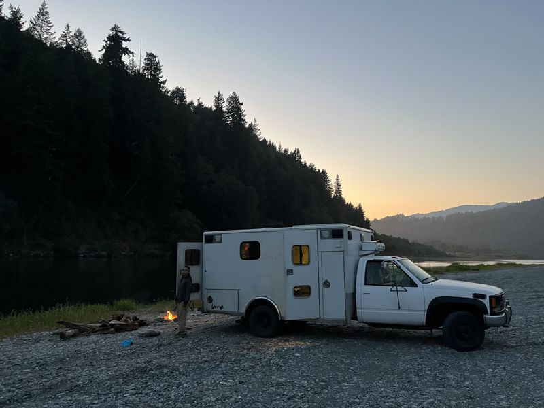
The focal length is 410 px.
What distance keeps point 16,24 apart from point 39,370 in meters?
81.6

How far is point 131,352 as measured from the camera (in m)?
10.8

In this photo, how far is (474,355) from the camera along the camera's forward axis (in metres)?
9.80

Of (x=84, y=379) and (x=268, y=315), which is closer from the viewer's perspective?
(x=84, y=379)

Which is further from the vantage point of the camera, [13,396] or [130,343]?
[130,343]

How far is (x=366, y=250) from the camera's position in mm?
11969

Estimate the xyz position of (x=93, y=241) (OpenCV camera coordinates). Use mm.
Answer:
(-26275, 5455, 60812)

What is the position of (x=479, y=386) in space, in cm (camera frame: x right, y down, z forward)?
(388, 342, 774)

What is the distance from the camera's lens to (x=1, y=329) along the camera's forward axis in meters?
15.5

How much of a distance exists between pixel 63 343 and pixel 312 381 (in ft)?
28.0

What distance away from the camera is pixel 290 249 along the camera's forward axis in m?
11.8

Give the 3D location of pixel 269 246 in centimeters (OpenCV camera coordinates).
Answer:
(-7, 124, 1209)

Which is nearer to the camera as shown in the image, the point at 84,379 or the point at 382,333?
the point at 84,379

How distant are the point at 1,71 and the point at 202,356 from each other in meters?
69.2

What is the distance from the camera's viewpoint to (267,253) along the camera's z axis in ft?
39.7

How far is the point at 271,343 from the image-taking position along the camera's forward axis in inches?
448

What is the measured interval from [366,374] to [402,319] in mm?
2582

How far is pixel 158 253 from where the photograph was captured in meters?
66.9

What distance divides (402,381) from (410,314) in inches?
109

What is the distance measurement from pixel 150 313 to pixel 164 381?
1160 cm

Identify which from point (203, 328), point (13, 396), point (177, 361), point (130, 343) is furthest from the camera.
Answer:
point (203, 328)

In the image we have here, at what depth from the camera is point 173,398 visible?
735 centimetres

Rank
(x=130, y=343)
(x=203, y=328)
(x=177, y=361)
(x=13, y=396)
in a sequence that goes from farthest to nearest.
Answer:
(x=203, y=328) → (x=130, y=343) → (x=177, y=361) → (x=13, y=396)
